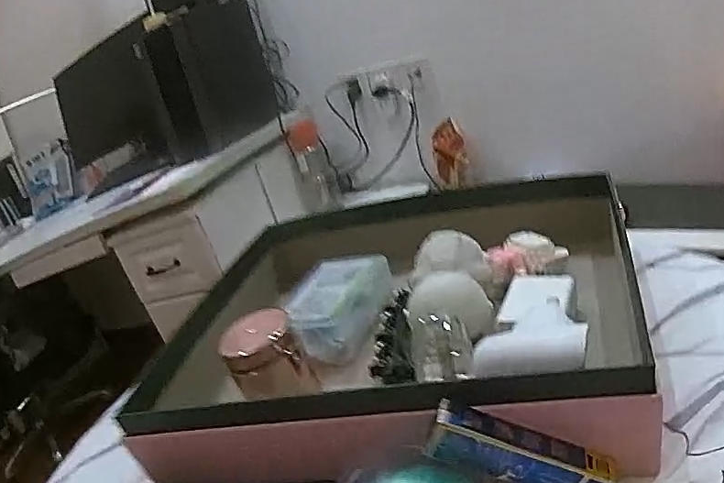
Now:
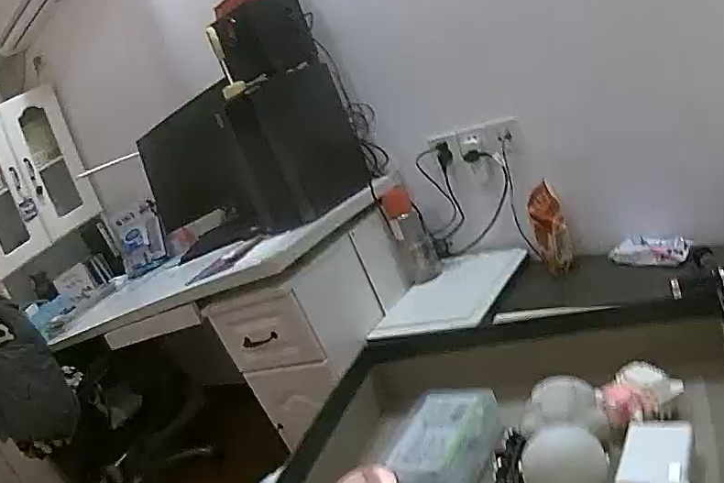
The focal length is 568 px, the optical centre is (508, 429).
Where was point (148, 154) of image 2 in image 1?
[63, 90]
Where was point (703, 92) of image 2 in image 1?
[614, 38]
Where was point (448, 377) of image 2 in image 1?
[343, 250]
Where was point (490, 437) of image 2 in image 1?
[380, 296]
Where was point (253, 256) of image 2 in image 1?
[160, 184]
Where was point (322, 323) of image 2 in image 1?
[224, 249]
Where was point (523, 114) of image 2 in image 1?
[435, 54]
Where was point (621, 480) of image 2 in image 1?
[502, 318]
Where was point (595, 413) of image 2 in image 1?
[480, 266]
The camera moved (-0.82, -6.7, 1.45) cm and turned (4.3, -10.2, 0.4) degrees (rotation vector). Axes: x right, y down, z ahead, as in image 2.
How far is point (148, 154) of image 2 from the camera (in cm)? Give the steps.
Same point in image 1: (63, 90)
Lens distortion: too large to triangulate
Depth by eye ≈ 139.8 cm
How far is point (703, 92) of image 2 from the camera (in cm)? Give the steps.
Same point in image 1: (614, 38)
Lens distortion: too large to triangulate
Depth by eye ≈ 105.4 cm
